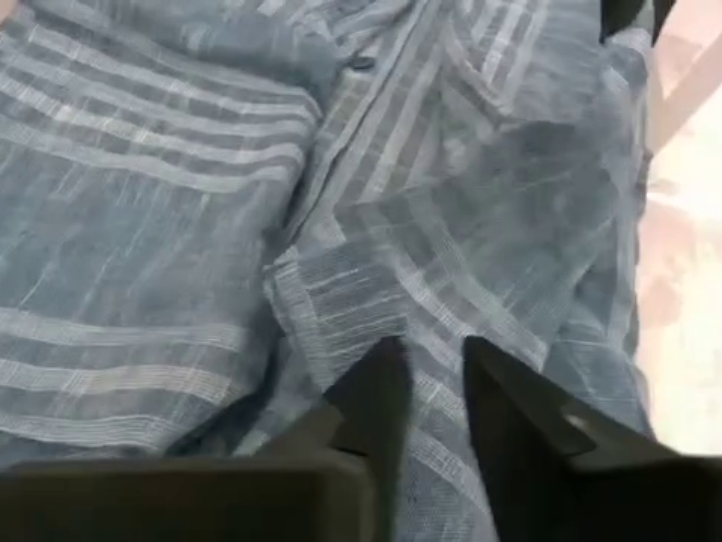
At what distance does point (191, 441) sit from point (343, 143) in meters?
0.149

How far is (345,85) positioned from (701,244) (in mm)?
212

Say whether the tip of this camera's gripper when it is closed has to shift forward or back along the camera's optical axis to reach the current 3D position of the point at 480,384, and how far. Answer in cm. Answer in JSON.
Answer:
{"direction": "back", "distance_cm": 2.4}

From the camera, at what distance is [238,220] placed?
175 mm

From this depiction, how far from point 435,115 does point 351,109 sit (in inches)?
1.80

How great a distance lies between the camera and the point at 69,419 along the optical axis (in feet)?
0.481

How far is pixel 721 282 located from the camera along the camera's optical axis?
245 millimetres

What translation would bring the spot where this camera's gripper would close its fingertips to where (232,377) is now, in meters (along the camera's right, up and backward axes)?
(-0.054, -0.011, -0.037)

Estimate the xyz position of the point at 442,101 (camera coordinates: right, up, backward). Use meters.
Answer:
(0.044, 0.091, -0.259)

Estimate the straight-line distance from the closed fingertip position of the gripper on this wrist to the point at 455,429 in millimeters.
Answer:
47

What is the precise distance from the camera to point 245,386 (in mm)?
149

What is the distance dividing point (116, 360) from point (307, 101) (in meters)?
0.140

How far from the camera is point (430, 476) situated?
5.29 inches

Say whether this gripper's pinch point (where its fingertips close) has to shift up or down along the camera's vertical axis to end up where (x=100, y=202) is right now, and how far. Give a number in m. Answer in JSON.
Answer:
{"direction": "up", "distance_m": 0.046}

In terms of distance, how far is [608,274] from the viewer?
19.9 cm

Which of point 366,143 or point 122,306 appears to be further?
point 366,143

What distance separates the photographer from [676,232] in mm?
258

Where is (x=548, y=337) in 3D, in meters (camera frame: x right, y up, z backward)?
(0.068, -0.024, -0.174)

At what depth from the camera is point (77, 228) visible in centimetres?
18.2

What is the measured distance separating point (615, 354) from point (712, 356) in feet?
0.273

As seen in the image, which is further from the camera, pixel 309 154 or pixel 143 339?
pixel 309 154

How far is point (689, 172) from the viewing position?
0.288m

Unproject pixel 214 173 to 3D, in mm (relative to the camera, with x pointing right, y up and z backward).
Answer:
(-60, 40, -203)

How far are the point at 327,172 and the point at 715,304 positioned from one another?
205 millimetres
